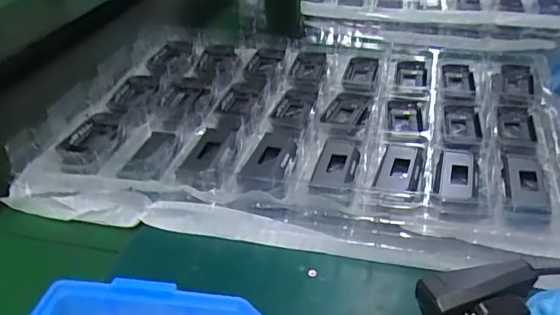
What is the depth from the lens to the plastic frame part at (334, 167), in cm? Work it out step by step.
Edge pixels: (344, 139), (329, 188)
True span across the view ≈ 4.6 cm
Span in pixels = sqrt((344 - 329)^2 + (188 - 139)^2) = 51 px
Focal length ≈ 520 px
Depth = focal length * true span / span in pixels = 520 * 4.6 / 51 = 46.9 cm
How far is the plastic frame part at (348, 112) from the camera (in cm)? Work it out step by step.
Edge pixels: (320, 116), (367, 116)
True span across the view ≈ 5.0 cm
Span in pixels = 367 - 320 = 47 px
Depth = focal length * true span / span in pixels = 520 * 5.0 / 47 = 55.3 cm
